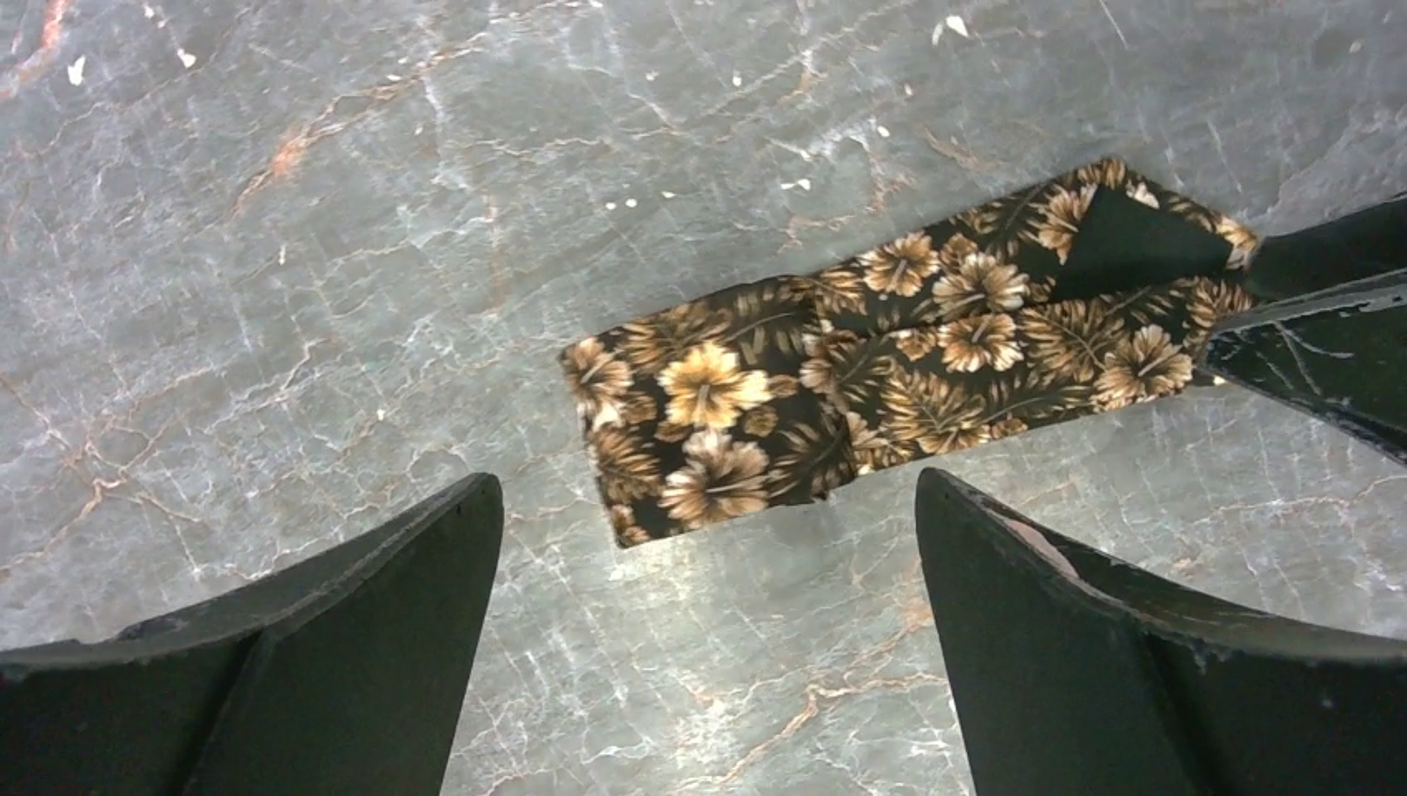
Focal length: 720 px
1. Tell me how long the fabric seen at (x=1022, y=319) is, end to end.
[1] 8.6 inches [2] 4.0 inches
[1] 8.6 inches
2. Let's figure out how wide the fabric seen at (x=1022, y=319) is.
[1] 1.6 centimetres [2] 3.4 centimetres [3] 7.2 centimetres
[3] 7.2 centimetres
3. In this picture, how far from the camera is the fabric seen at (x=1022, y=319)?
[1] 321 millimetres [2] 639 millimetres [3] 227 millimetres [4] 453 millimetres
[3] 227 millimetres
